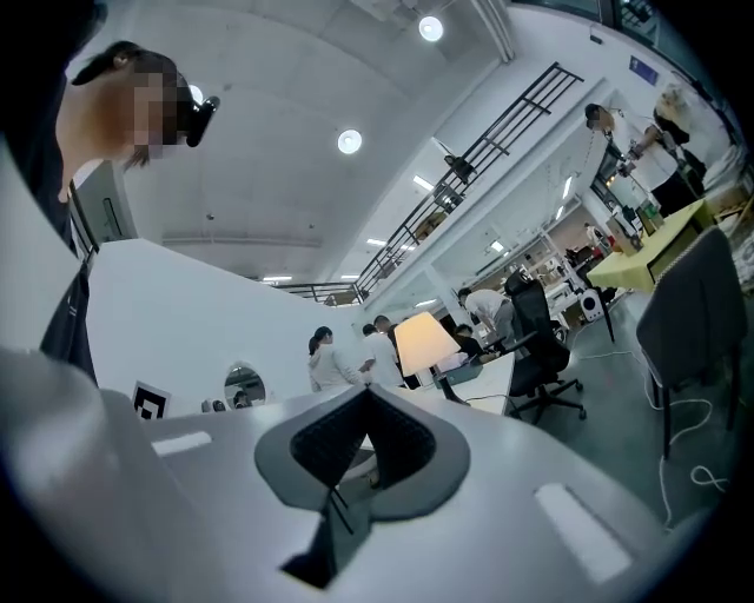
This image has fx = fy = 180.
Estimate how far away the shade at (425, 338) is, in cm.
58.5
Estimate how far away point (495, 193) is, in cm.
240.9
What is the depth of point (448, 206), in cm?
345.1
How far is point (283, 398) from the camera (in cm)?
179.0
